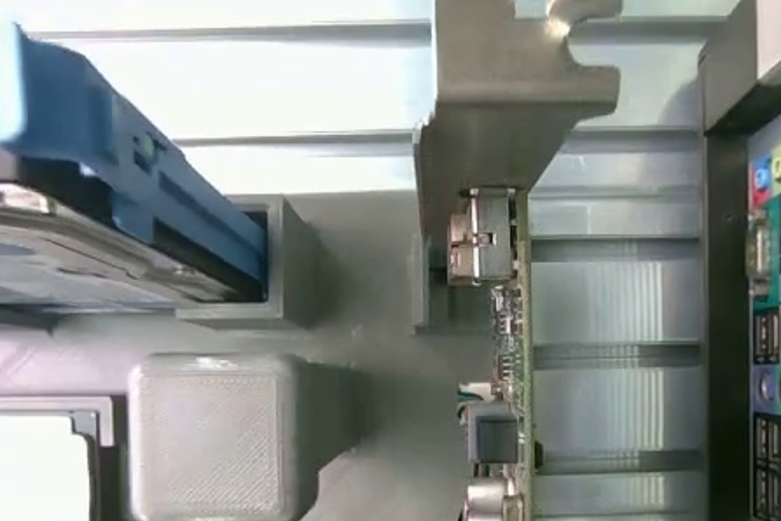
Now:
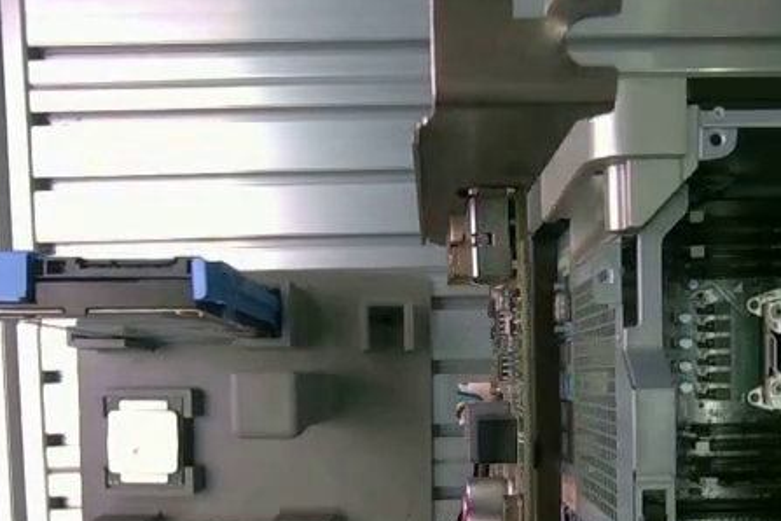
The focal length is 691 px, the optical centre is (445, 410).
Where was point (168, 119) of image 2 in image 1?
out of view
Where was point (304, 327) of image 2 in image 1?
[309, 287]
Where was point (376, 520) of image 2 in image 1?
out of view
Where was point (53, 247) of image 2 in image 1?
out of view
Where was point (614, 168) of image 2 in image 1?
out of view
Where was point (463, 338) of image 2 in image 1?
[579, 308]
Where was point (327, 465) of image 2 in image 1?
out of view
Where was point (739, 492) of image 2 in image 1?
out of view
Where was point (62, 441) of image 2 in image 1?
out of view
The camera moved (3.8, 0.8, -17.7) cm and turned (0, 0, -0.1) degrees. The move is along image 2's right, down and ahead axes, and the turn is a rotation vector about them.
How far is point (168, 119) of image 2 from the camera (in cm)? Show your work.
Match in image 1: out of view, so can't triangulate
Depth by eye ≈ 42.5 cm
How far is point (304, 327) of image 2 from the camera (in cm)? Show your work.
Match in image 1: (309, 287)
Lens distortion: small
Corrected for the turn = (309, 287) rotated by (0, 0, 0.1) degrees = (309, 287)
Disparity in y = 287 − 327 = -40 px
Pixels from centre = 287 − 410 = -123 px
Depth = (focal length × move down − pixels from centre × move ahead) / disparity = (691 × 0.8 − (-123) × (-17.7)) / (-40) = (552.8 − 2177.1) / (-40) = -1624.3 / (-40) = 40.6 cm
